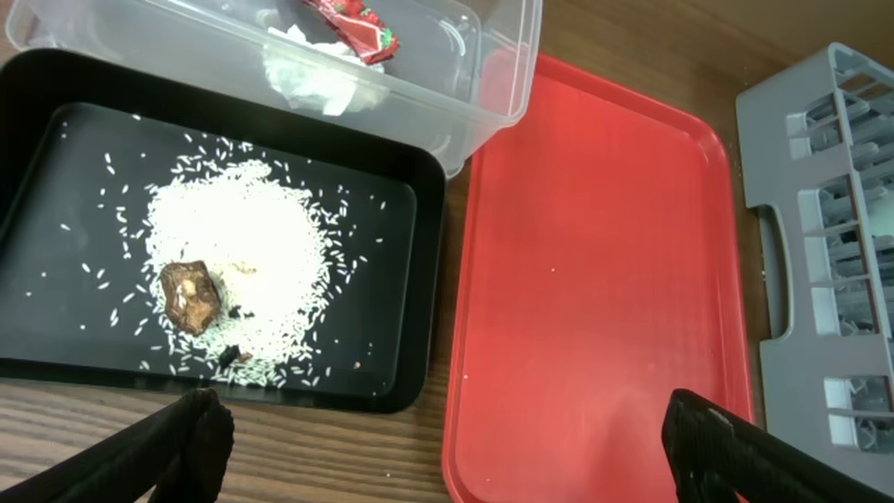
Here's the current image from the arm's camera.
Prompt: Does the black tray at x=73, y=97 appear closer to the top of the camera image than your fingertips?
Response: yes

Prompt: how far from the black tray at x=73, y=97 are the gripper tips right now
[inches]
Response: 13.3 in

